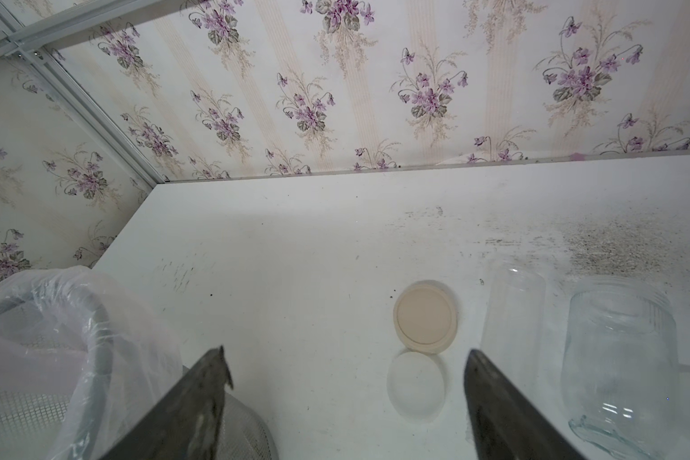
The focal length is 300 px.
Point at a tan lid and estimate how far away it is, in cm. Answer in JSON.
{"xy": [425, 317], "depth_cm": 39.6}
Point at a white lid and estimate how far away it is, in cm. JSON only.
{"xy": [416, 386], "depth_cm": 35.5}
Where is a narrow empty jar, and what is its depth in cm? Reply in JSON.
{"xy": [512, 314], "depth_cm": 37.6}
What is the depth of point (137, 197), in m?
0.831
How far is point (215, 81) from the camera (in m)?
0.614
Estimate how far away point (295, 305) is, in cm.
47.1
